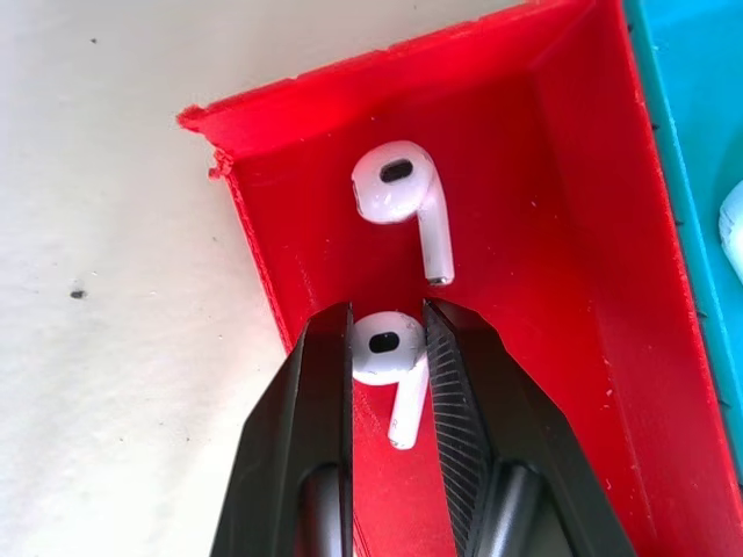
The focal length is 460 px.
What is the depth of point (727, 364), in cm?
8.8
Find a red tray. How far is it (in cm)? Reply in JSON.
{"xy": [523, 98], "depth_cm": 10.6}
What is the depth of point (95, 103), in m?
0.105
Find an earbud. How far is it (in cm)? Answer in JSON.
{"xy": [396, 176], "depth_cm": 9.7}
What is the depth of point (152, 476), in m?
0.114
